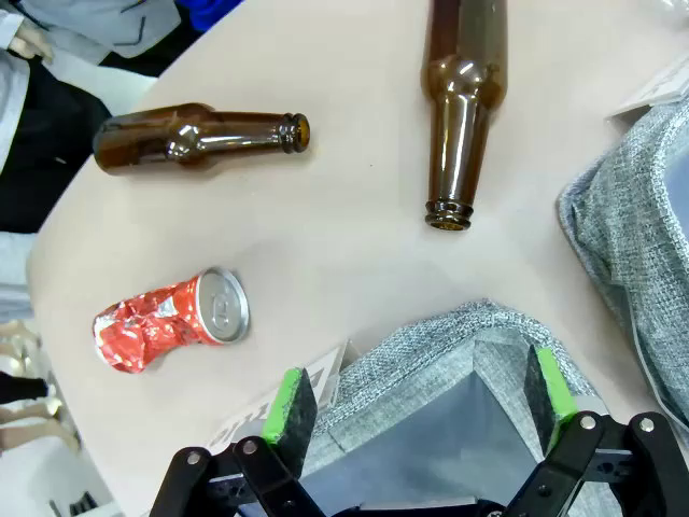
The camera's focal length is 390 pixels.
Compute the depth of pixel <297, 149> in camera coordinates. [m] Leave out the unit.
0.24

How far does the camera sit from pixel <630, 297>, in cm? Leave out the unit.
15

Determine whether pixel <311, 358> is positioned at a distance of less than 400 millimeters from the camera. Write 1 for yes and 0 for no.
1

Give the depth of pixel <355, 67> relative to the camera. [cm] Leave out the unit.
27

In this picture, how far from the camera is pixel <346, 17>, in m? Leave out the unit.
0.27

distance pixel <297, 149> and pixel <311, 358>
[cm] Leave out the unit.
14

